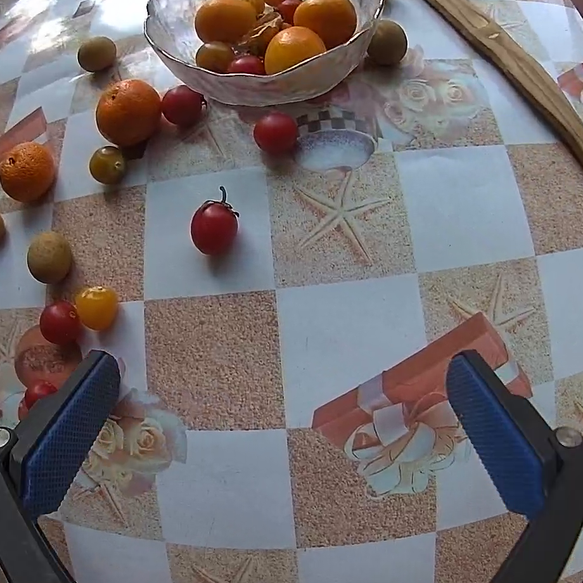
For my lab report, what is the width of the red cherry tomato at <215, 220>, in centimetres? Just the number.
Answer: 2.4
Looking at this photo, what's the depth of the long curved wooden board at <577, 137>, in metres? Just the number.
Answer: 0.169
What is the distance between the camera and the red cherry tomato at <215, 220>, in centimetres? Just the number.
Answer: 17.2
